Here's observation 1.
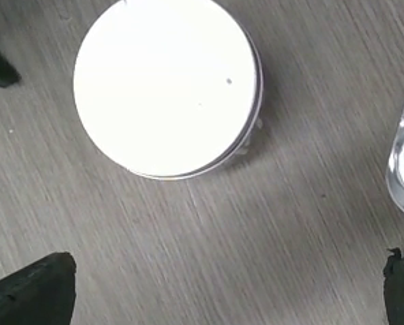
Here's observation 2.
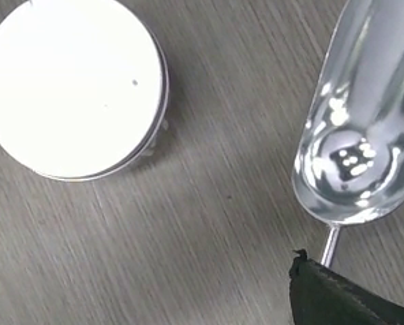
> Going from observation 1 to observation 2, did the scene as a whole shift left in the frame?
Yes
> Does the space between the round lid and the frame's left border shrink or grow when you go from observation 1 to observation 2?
Shrink
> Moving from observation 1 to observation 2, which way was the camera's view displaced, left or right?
Right
